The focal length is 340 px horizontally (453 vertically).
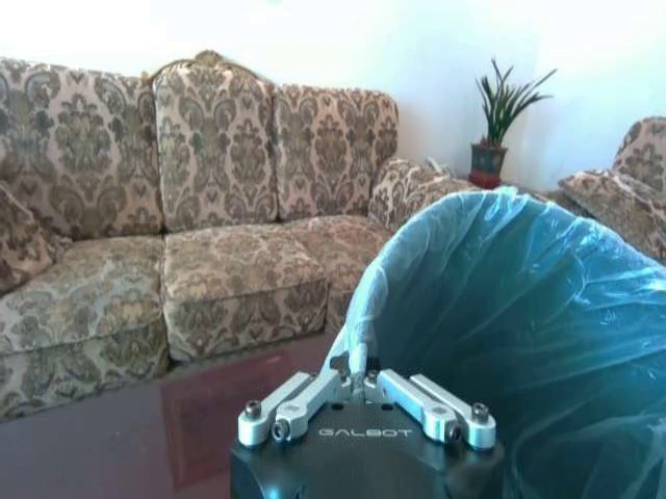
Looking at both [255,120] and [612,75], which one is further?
[612,75]

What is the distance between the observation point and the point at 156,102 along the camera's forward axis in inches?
59.21

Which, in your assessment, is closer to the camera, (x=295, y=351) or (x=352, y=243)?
(x=295, y=351)

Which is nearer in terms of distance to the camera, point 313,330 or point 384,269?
point 384,269

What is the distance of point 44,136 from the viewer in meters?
1.314

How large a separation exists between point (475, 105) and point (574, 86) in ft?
2.743

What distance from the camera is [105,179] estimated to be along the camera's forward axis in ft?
4.644

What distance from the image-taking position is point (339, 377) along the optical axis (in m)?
0.187

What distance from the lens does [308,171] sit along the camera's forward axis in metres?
1.794

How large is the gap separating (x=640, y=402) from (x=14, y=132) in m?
1.814

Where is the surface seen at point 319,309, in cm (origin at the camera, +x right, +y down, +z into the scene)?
(-6.7, 16.3, 128.1)

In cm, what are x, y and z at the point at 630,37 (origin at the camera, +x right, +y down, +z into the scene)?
(204.2, -111.9, 236.6)

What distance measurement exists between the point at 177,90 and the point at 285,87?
0.520 meters

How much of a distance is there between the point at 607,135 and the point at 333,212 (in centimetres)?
222.2

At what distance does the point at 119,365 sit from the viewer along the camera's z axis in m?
1.018

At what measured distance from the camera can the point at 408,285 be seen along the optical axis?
0.241m

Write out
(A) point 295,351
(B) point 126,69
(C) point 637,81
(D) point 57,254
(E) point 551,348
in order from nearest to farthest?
1. (E) point 551,348
2. (A) point 295,351
3. (D) point 57,254
4. (B) point 126,69
5. (C) point 637,81

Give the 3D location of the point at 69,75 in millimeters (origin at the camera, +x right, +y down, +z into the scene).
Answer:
(-1072, -527, 1347)

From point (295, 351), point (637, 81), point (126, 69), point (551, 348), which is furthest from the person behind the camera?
point (637, 81)

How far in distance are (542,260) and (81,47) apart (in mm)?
1985

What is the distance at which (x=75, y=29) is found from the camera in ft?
4.997

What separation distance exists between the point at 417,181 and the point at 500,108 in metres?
1.151

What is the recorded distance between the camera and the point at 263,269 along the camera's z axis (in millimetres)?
1231
